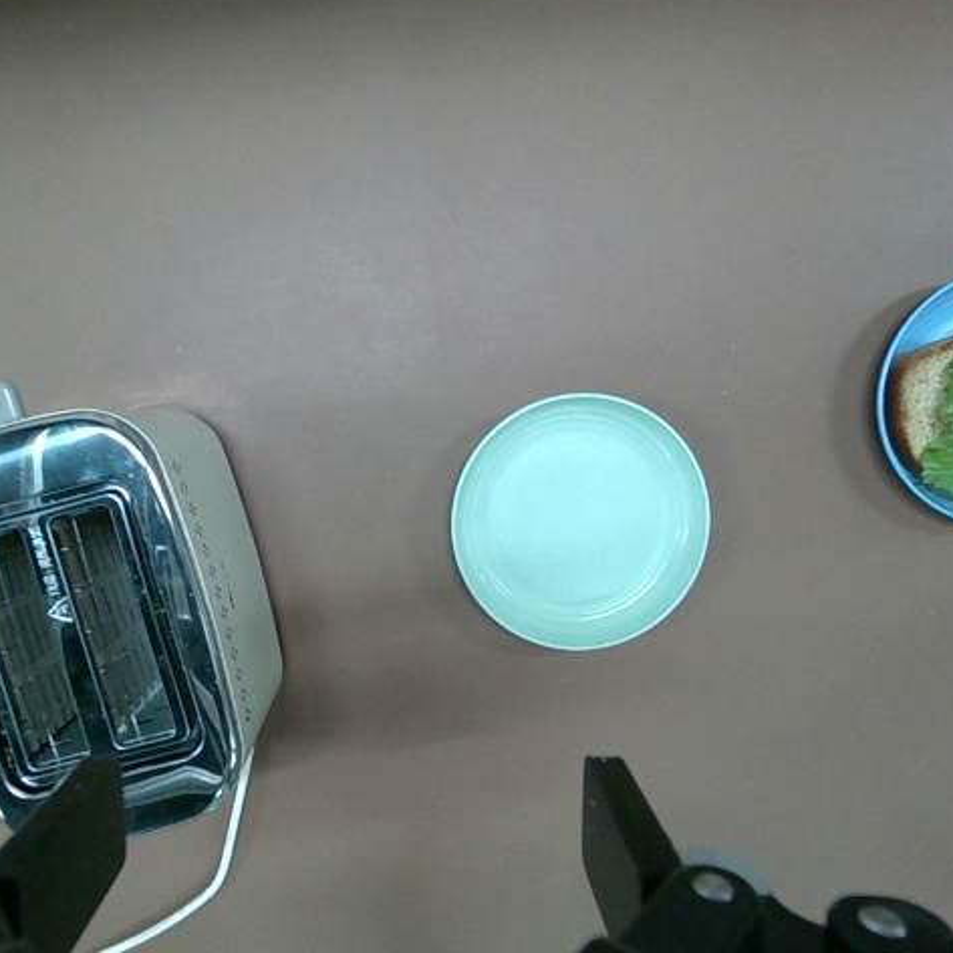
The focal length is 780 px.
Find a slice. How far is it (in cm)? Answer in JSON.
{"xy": [915, 393], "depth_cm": 58.7}
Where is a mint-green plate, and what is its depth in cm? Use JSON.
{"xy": [581, 504], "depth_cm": 61.1}
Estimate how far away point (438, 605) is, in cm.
62.4
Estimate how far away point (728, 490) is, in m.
0.62
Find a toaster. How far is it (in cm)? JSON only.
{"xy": [91, 581], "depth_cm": 45.7}
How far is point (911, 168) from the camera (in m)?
0.59
